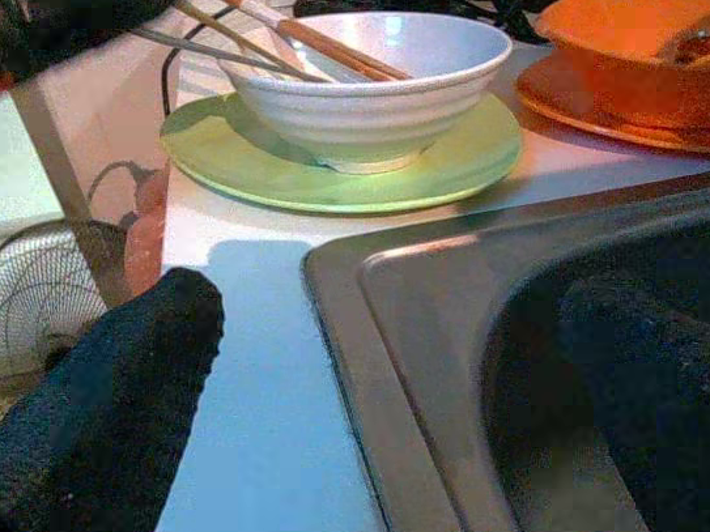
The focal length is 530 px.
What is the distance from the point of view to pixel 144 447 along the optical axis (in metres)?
0.070

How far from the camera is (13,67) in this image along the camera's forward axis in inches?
6.62

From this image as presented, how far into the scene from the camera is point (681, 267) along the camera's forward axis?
0.871ft

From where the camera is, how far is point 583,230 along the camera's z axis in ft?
0.822

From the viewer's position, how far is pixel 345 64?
31.7cm

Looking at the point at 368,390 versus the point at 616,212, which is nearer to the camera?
the point at 368,390

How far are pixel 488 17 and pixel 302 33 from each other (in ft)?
1.152

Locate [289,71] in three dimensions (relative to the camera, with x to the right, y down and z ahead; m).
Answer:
(-0.038, -0.113, 0.301)

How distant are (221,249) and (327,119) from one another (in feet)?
0.264

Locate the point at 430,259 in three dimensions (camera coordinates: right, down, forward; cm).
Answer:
(3.4, -0.3, 23.5)

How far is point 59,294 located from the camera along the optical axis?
0.879 meters

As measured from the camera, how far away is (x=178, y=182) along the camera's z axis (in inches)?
12.32

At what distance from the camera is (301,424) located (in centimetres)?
17.1

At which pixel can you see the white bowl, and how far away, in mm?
[366, 111], 233 mm

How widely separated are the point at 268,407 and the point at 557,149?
0.239m

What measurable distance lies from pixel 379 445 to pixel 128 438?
10.6 cm

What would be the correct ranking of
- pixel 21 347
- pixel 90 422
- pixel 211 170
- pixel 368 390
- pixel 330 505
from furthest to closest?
1. pixel 21 347
2. pixel 211 170
3. pixel 368 390
4. pixel 330 505
5. pixel 90 422

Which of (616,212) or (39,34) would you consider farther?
(616,212)
